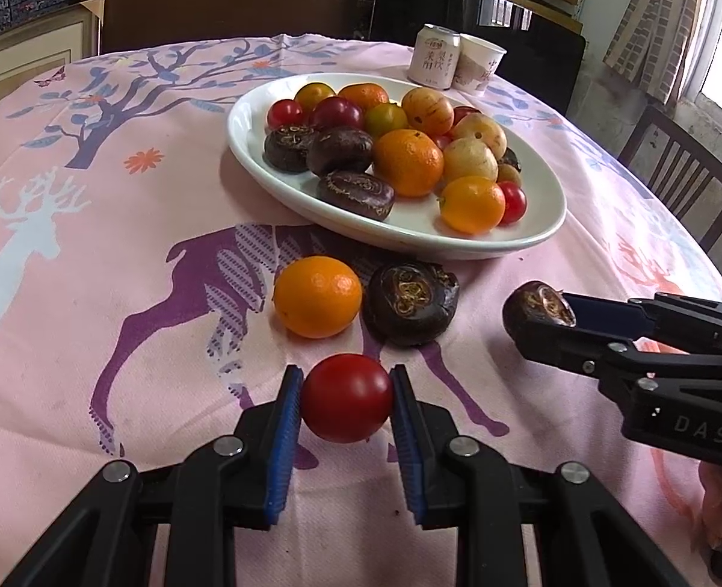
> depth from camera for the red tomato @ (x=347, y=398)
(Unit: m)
0.105
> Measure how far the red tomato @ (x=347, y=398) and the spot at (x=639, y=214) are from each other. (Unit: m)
0.419
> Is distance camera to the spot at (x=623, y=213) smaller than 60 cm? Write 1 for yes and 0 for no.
1
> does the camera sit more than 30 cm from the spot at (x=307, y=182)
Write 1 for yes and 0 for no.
0
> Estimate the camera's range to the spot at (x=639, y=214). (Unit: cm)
33.4
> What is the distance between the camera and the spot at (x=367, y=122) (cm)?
25.8
